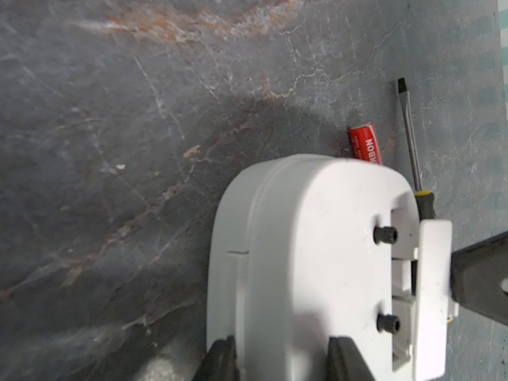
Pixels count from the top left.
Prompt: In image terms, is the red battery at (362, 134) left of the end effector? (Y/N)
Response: N

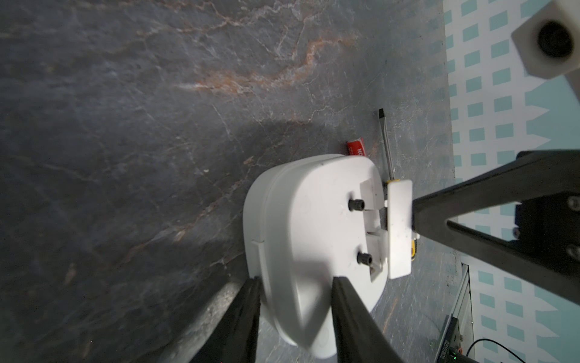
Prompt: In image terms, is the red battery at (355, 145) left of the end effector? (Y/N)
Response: N

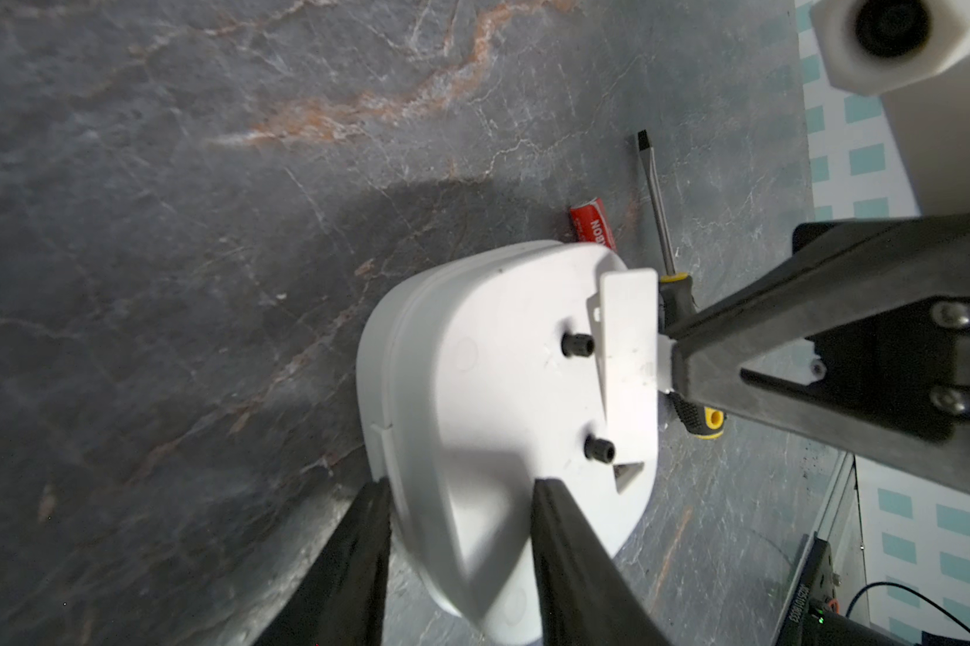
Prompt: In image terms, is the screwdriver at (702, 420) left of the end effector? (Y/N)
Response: N

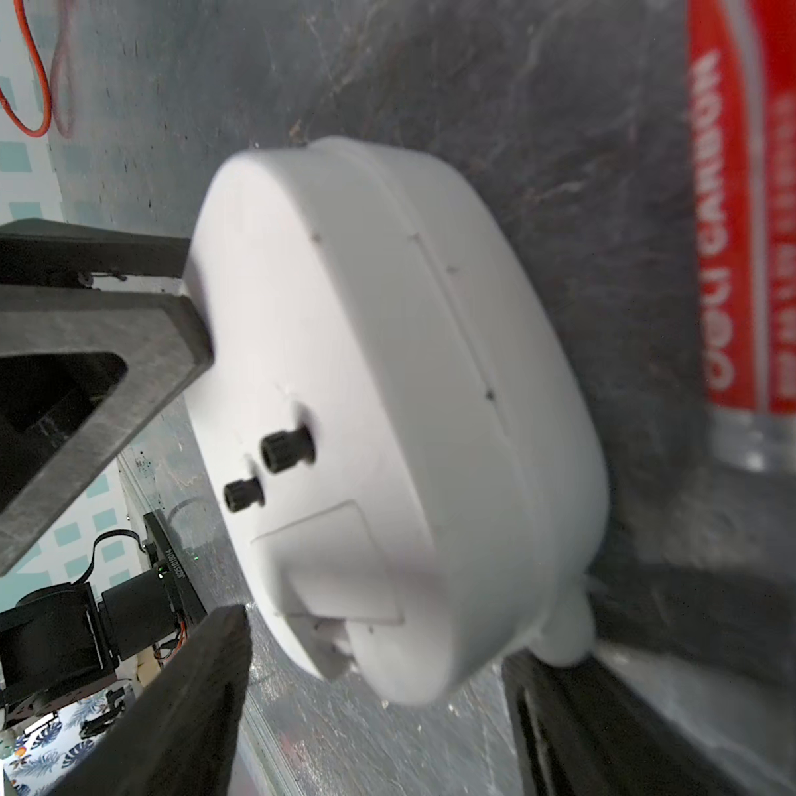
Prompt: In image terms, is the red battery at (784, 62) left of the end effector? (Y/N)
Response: N

